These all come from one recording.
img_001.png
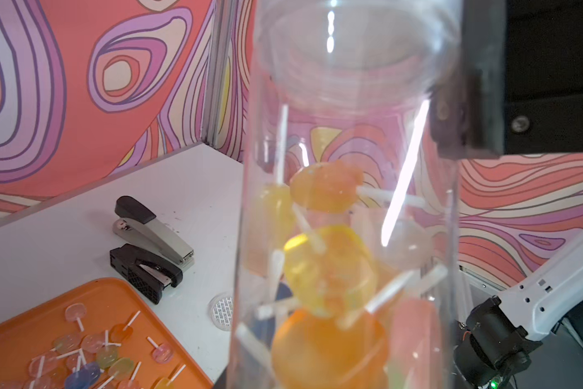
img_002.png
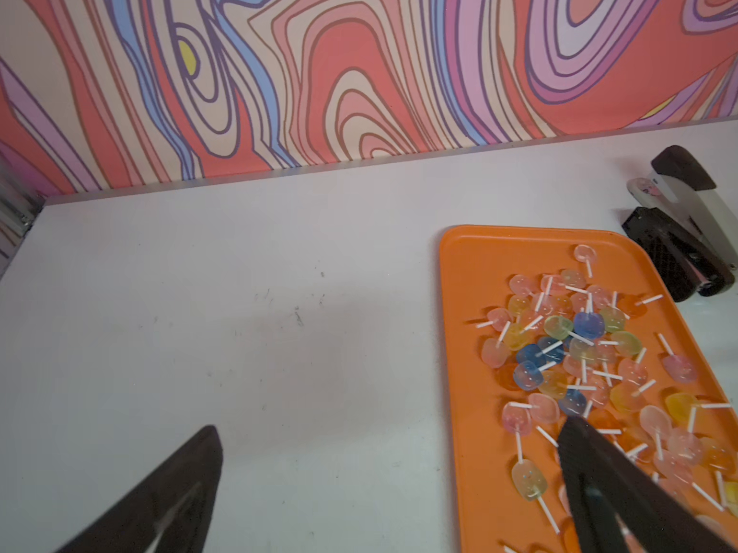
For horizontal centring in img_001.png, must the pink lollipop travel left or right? right
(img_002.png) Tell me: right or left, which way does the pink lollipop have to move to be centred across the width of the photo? left
